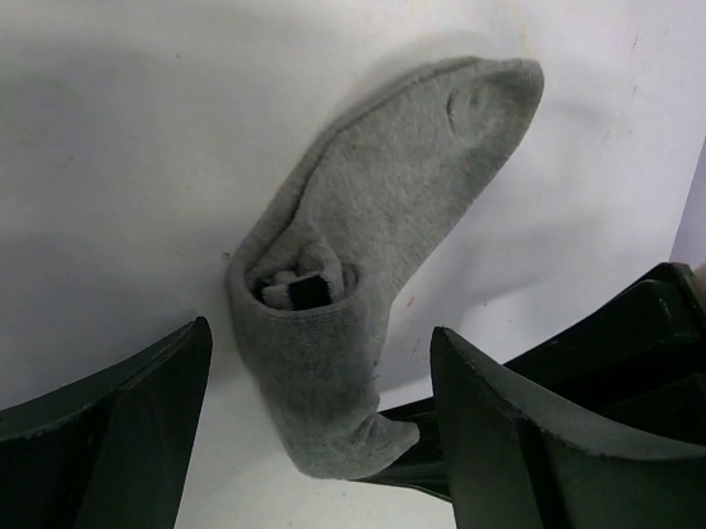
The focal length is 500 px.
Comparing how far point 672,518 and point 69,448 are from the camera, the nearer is point 672,518.
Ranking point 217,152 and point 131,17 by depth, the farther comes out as point 217,152.
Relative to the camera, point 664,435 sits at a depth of 0.133m.
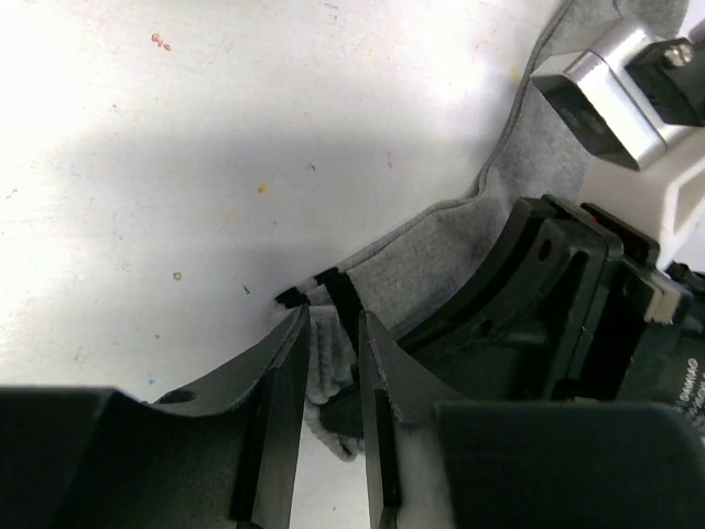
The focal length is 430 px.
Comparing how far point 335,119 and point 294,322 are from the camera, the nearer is point 294,322.
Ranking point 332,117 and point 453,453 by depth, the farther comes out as point 332,117.
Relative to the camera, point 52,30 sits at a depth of 0.120m.
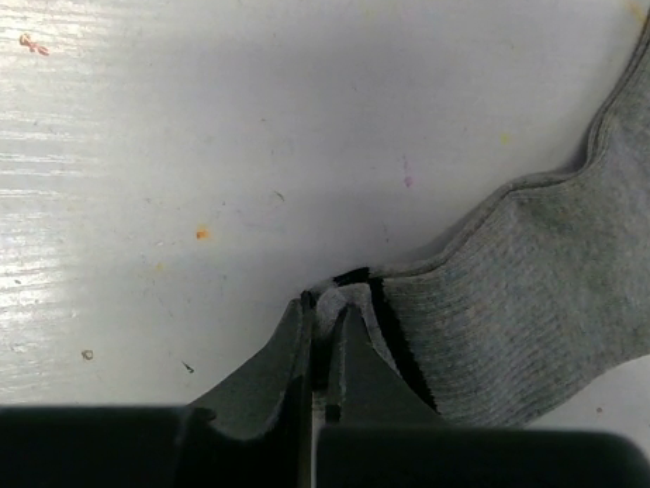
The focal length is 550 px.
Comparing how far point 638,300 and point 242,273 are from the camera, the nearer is point 242,273.
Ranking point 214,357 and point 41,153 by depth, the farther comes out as point 214,357.
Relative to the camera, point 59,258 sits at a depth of 0.138m.
